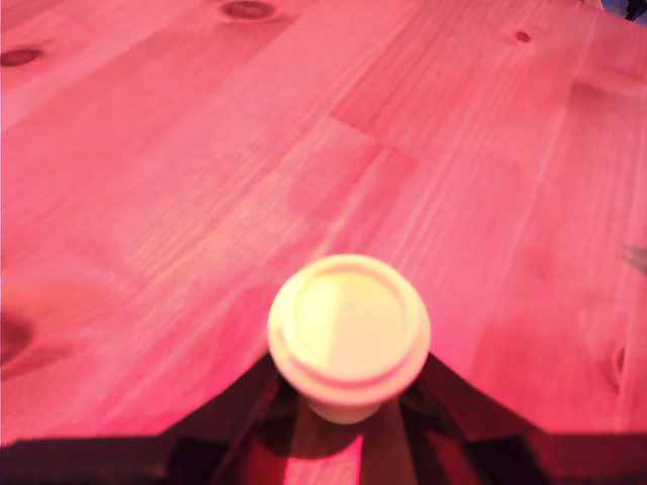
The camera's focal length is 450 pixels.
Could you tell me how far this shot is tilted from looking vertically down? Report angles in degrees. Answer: 35
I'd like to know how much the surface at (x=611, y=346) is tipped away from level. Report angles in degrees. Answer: 0
